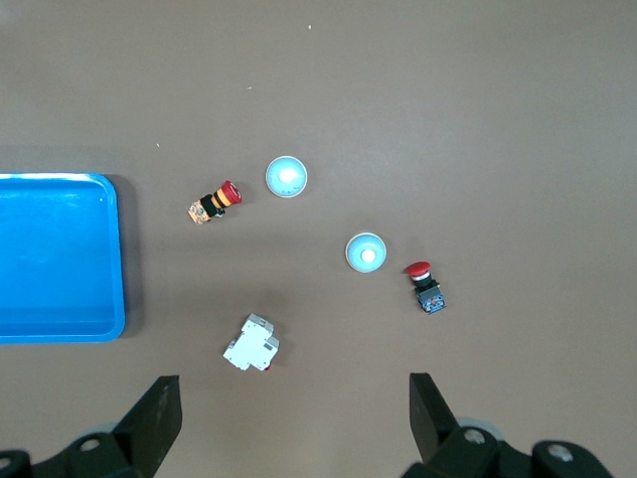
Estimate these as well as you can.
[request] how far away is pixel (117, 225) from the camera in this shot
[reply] around 23.0 inches
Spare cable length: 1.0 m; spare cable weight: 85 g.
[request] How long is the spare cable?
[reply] The spare cable is 1.0 m long.
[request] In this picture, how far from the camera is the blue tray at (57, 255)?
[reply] around 24.5 inches
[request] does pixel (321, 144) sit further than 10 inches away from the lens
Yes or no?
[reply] yes
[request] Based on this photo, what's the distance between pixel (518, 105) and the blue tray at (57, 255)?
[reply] around 30.3 inches
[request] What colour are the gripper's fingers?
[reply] Black
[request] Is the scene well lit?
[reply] Yes, the scene is evenly lit with soft shadows beside the objects.
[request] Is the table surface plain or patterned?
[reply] The table surface is plain, with only a few tiny pale specks.
